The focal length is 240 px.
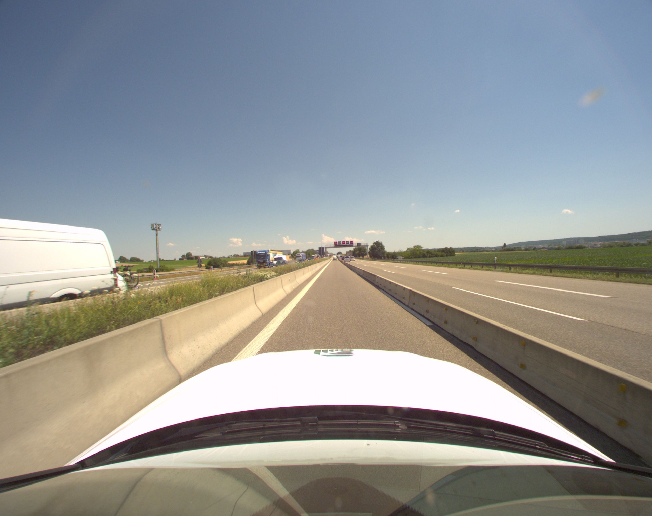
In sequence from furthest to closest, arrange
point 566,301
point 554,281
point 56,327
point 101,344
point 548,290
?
1. point 554,281
2. point 548,290
3. point 566,301
4. point 56,327
5. point 101,344

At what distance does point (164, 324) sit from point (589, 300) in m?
11.6

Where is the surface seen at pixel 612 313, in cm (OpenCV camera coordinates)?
(716, 142, 621)

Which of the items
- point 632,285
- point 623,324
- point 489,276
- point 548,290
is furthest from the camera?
point 489,276

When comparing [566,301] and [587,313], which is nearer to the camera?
[587,313]

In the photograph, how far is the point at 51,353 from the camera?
1909mm

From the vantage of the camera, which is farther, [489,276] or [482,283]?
[489,276]

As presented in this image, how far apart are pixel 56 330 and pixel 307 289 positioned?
30.9 ft

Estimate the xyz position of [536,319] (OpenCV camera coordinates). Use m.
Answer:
(4.88, 1.46, 5.78)

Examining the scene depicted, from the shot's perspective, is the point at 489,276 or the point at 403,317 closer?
the point at 403,317

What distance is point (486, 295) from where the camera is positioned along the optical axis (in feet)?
30.7

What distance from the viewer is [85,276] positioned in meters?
6.71

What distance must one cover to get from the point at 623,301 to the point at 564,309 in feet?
9.42

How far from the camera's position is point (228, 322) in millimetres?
4831

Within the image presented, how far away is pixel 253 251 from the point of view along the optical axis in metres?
77.4

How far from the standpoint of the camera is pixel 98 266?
7113mm

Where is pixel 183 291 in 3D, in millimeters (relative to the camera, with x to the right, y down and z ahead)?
(-3675, 859, 6103)

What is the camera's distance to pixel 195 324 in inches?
150

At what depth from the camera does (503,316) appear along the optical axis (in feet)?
20.0

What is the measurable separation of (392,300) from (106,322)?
24.1 ft

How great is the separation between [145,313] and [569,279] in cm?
1963

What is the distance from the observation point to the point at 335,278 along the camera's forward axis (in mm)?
18455

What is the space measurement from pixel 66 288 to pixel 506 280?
63.1 feet
